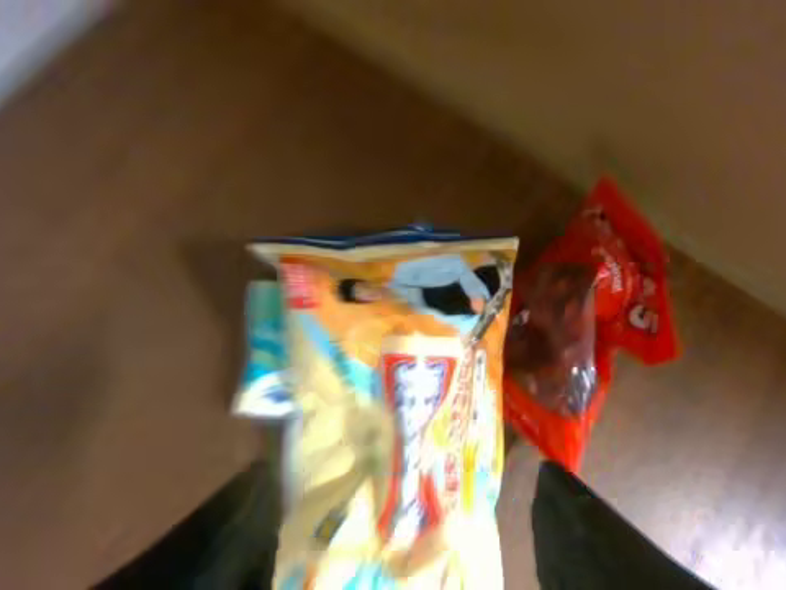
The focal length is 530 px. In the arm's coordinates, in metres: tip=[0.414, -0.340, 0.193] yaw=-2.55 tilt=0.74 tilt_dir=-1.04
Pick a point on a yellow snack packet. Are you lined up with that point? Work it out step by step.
Yellow snack packet: at (392, 408)
Spot straight below the gripper: (387, 474)
Gap right in the image: about 0.001 m
Gap up in the image: about 0.027 m
Image right, in the arm's axes = (cos(yaw), sin(yaw)) = (cos(-2.55), sin(-2.55)) = (-0.830, -0.558)
Image up, in the arm's axes = (-sin(yaw), cos(yaw)) = (0.558, -0.830)
Move = gap right * image right + gap up * image up = 0.001 * (-0.830, -0.558) + 0.027 * (0.558, -0.830) = (0.014, -0.023) m
Target = tip + move = (0.414, -0.340) + (0.014, -0.023) = (0.428, -0.363) m
Length of the move = sqrt(0.014^2 + (-0.023)^2) = 0.027 m
Lined up (within 0.02 m)? 0.027 >= 0.02, so no
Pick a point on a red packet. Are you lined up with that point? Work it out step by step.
Red packet: at (588, 328)
Spot straight below the gripper: (387, 474)
Gap right in the image: about 0.105 m
Gap up in the image: about 0.073 m
Image right, in the arm's axes = (cos(yaw), sin(yaw)) = (cos(-2.55), sin(-2.55)) = (-0.830, -0.558)
Image up, in the arm's axes = (-sin(yaw), cos(yaw)) = (0.558, -0.830)
Move = gap right * image right + gap up * image up = 0.105 * (-0.830, -0.558) + 0.073 * (0.558, -0.830) = (-0.046, -0.119) m
Target = tip + move = (0.414, -0.340) + (-0.046, -0.119) = (0.368, -0.459) m
Length of the move = sqrt((-0.046)^2 + (-0.119)^2) = 0.128 m
Lined up (within 0.02 m)? 0.128 >= 0.02, so no
